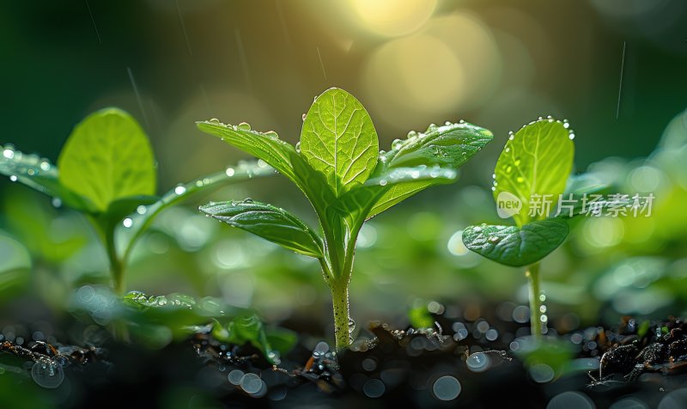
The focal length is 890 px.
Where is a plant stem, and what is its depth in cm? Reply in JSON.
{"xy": [534, 300], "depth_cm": 16.6}
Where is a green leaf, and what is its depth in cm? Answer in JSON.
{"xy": [183, 195], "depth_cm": 16.7}
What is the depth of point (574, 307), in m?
0.20
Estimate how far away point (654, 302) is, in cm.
17.9
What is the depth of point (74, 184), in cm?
17.6
